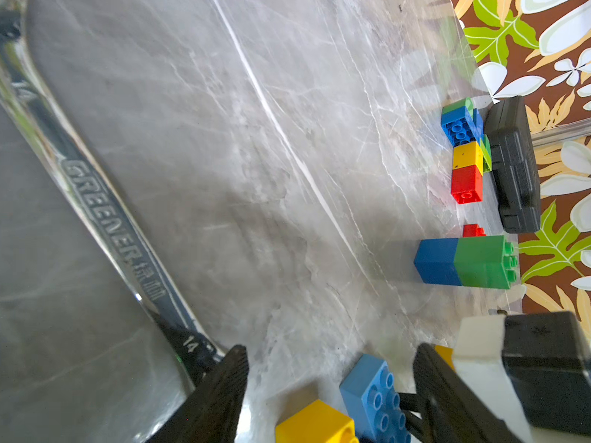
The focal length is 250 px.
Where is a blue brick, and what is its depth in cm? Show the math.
Pixel: (370, 397)
Edges: (346, 409), (398, 395)
Size in pixels = sqrt((398 - 346)^2 + (409 - 395)^2) = 54 px
Physical size: about 3.6 cm
Distance from the camera = focal length * physical size / size in pixels = 250 * 3.6 / 54 = 16.7 cm
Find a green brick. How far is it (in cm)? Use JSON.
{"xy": [486, 260], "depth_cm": 21.2}
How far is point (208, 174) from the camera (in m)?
0.120
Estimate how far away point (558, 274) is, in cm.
65.2
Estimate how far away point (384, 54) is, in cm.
25.6
